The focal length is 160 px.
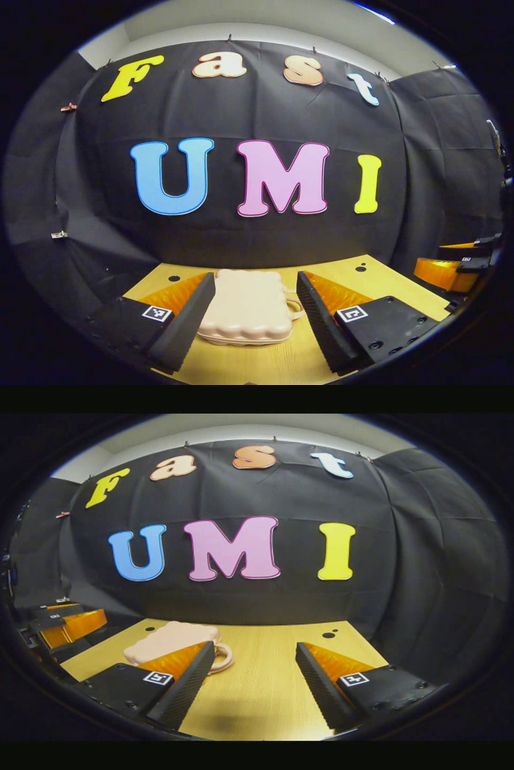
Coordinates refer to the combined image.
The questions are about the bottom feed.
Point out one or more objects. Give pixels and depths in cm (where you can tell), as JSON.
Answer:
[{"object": "tabletop", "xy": [263, 684], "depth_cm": 35.7}, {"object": "suitcase", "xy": [167, 641]}]

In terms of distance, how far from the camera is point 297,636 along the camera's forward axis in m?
0.624

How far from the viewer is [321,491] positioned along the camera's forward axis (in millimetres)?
520

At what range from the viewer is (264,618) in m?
0.710

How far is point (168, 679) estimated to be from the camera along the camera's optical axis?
6.0cm

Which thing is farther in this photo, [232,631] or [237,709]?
[232,631]

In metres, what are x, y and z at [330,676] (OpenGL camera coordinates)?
(0.048, -0.069, -0.073)

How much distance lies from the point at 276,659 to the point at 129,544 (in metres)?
0.852

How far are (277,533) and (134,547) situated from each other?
0.641m

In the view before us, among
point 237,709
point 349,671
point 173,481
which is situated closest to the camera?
point 349,671

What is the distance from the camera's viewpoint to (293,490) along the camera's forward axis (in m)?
0.523

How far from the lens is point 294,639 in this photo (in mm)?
601

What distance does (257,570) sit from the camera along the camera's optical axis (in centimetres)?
62.9

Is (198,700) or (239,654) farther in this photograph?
(239,654)

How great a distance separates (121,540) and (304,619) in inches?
39.48

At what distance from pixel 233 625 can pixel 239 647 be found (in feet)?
0.598

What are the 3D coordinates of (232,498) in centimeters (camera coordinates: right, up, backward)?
(-9.0, 34.3, -53.2)

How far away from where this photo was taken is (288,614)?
2.300ft
